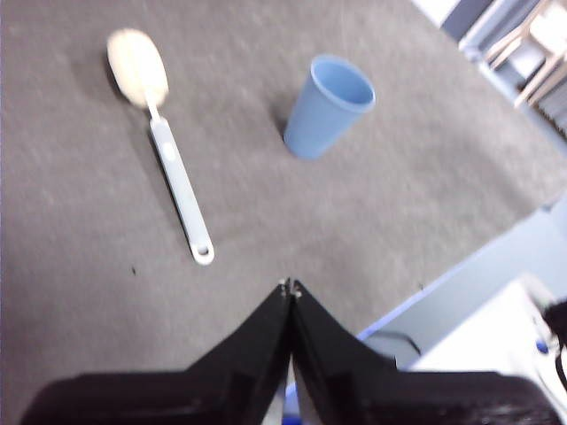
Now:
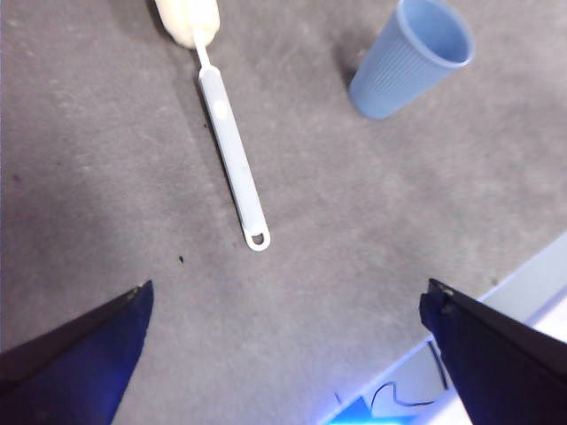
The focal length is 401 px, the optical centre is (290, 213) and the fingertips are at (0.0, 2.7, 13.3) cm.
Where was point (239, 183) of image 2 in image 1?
[186, 209]
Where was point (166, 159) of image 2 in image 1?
[122, 192]
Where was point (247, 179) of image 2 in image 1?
[193, 205]
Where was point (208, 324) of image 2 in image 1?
[158, 323]
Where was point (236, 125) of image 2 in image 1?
[183, 164]
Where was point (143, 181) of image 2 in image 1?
[101, 209]
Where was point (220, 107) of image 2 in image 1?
[168, 150]
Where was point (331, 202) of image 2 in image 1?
[270, 224]
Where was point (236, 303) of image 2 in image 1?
[183, 305]
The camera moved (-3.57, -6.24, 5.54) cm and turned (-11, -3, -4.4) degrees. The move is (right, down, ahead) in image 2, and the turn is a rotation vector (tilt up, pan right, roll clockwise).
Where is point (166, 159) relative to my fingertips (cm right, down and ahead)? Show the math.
Match in image 1: (122, 192)
Lens distortion: small
Corrected for the turn = (122, 192) rotated by (11, 3, 4.4) degrees = (146, 102)
Disparity in y = 102 - 159 = -57 px
Pixels from centre = 102 - 213 = -111 px
Depth = (focal length · move down - pixels from centre · move ahead) / disparity = (401 · (-6.24) - (-111) · 5.54) / (-57) = (-2502.24 - (-614.94)) / (-57) = -1887.3 / (-57) = 33.1 cm
Right of the camera = (x - centre x) · depth / focal length = (166 - 290) · 33.1 / 401 = -10.2 cm
Down from the camera = (y - centre y) · depth / focal length = (159 - 213) · 33.1 / 401 = -4.5 cm
From the fingertips = (right, down, depth) - fingertips = (-10.2, -4.5, 33.1) - (0.0, 2.7, 13.3) = (-10.2, -7.2, 19.8) cm
Between the fingers? no
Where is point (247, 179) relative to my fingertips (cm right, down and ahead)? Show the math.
Match in image 1: (193, 205)
Lens distortion: small
Corrected for the turn = (193, 205) rotated by (11, 3, 4.4) degrees = (217, 121)
Disparity in y = 121 - 179 = -58 px
Pixels from centre = 121 - 213 = -92 px
Depth = (focal length · move down - pixels from centre · move ahead) / disparity = (401 · (-6.24) - (-92) · 5.54) / (-58) = (-2502.24 - (-509.68)) / (-58) = -1992.56 / (-58) = 34.4 cm
Right of the camera = (x - centre x) · depth / focal length = (247 - 290) · 34.4 / 401 = -3.7 cm
Down from the camera = (y - centre y) · depth / focal length = (179 - 213) · 34.4 / 401 = -2.9 cm
From the fingertips = (right, down, depth) - fingertips = (-3.7, -2.9, 34.4) - (0.0, 2.7, 13.3) = (-3.7, -5.6, 21.1) cm
Between the fingers? no
